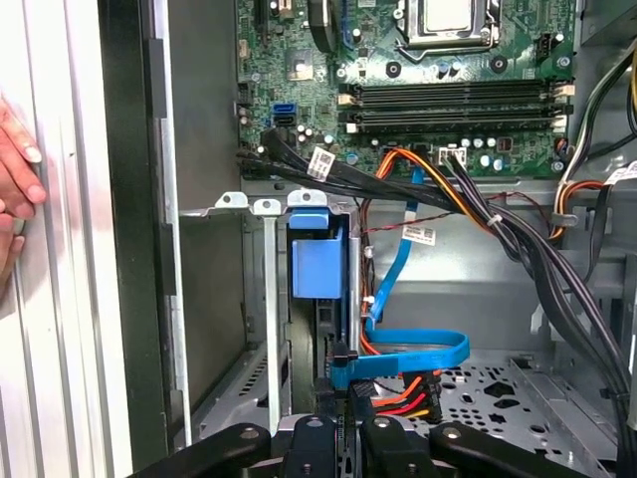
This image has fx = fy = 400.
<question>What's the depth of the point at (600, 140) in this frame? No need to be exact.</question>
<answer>29 centimetres</answer>
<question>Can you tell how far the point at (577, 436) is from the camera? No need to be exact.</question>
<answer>21 centimetres</answer>
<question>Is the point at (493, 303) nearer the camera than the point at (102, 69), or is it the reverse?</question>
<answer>the point at (102, 69)</answer>
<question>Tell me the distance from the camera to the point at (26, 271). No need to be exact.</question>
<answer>38 centimetres</answer>
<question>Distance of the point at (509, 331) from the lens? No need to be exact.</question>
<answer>33 centimetres</answer>
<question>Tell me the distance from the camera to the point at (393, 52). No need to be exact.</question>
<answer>29 centimetres</answer>
